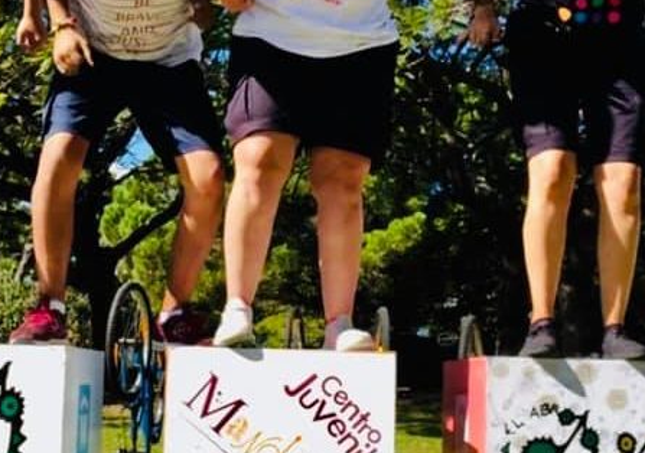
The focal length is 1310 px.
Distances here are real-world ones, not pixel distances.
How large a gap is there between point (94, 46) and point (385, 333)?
327 cm

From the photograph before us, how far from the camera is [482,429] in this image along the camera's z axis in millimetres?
3729

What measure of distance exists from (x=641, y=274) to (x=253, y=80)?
15472mm

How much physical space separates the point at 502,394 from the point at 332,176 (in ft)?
2.84

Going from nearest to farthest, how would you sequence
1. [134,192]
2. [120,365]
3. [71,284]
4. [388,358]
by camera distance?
[388,358] → [120,365] → [71,284] → [134,192]

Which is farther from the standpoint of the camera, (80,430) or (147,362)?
(147,362)

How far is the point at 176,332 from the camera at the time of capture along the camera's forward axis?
4362 mm

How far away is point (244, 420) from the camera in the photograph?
3.71 metres

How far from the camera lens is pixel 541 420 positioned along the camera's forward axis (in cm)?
372

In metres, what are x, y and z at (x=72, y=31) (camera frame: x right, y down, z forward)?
(-0.79, -0.62, 4.08)

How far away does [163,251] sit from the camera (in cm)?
1939

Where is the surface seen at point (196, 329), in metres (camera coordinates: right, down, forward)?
(-0.43, 0.35, 4.42)

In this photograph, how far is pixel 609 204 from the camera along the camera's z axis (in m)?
4.04

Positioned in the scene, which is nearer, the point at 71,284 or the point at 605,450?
the point at 605,450

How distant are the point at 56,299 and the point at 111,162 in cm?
1243

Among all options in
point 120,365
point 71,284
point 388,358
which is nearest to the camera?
point 388,358

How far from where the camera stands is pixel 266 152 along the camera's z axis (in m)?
3.92

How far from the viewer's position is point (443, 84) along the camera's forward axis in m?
13.8

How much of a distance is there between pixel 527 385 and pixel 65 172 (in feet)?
5.15

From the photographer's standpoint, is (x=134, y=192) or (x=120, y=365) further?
(x=134, y=192)

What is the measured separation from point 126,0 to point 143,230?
13473 mm

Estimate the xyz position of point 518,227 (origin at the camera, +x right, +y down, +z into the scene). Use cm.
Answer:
(230, 1, 1549)

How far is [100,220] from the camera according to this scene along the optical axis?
768 inches
